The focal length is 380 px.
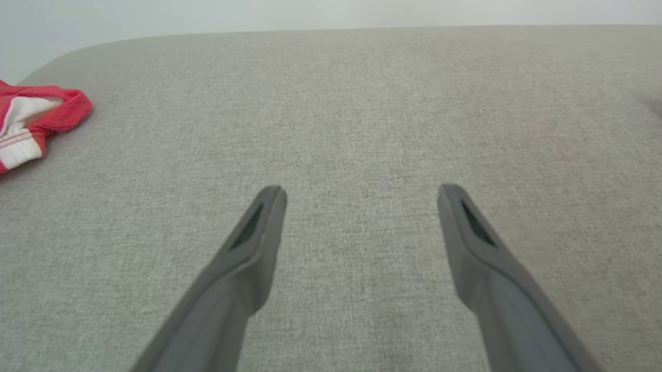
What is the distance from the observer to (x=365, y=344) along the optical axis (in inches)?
6.19

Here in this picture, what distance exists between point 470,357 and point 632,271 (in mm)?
87

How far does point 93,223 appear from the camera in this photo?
0.21 meters

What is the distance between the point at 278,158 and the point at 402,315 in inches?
4.43

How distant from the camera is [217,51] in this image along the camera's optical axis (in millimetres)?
358

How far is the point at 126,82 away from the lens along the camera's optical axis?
321 millimetres

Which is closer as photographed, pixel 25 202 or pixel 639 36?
pixel 25 202

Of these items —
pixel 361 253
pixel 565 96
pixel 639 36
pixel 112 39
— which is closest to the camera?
pixel 361 253

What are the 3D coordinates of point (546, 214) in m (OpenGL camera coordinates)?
(0.107, -0.014, -0.187)

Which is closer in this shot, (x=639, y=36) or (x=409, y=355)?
(x=409, y=355)

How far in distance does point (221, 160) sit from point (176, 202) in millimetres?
36

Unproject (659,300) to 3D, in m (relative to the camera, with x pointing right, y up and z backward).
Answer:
(0.139, -0.049, -0.158)

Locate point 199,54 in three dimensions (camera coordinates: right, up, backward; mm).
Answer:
(-125, 124, -353)

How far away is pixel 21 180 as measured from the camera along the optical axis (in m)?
0.24

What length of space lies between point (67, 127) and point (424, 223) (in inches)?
9.73

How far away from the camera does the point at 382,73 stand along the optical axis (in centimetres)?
29.2

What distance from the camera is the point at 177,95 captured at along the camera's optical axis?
291mm

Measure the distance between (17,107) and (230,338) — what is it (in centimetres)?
26.0

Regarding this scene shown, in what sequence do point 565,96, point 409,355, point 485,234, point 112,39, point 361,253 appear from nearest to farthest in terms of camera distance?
1. point 485,234
2. point 409,355
3. point 361,253
4. point 565,96
5. point 112,39

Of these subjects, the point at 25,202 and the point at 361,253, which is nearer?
the point at 361,253

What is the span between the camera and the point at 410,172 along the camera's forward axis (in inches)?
8.29

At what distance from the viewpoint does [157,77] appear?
321mm

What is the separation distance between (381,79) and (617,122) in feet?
0.53
